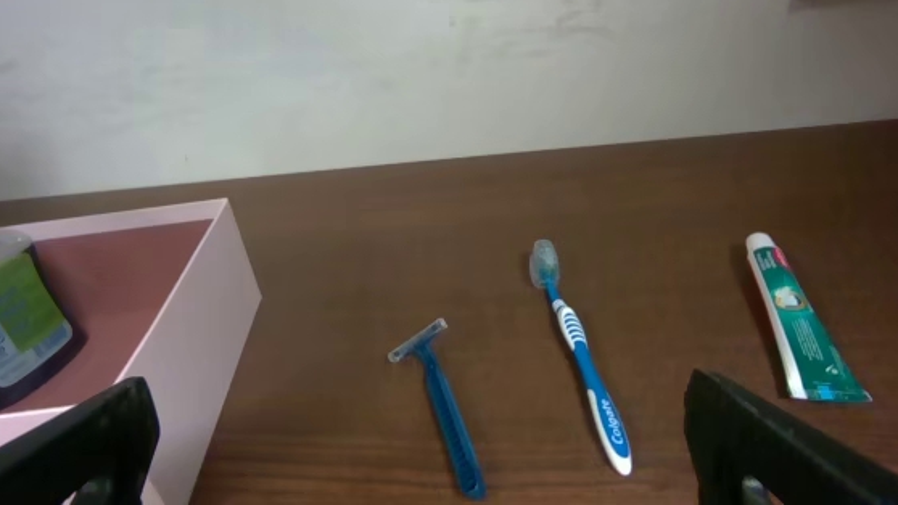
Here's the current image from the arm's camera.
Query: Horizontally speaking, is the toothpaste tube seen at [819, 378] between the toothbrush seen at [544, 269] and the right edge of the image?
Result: Yes.
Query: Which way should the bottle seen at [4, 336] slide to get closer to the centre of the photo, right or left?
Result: Right.
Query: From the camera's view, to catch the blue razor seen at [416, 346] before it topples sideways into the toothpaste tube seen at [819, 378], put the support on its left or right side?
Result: Right.
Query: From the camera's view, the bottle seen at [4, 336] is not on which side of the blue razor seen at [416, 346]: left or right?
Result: Right.
